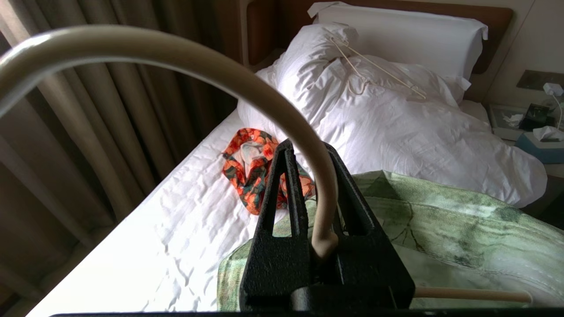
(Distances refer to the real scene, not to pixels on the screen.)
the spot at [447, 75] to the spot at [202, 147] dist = 1.10m
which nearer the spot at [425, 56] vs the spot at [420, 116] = the spot at [420, 116]
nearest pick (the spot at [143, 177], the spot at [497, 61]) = the spot at [497, 61]
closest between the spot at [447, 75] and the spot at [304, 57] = the spot at [304, 57]
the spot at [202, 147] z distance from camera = 1.24m
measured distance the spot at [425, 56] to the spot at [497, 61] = 0.45m
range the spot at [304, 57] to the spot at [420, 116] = 0.43m
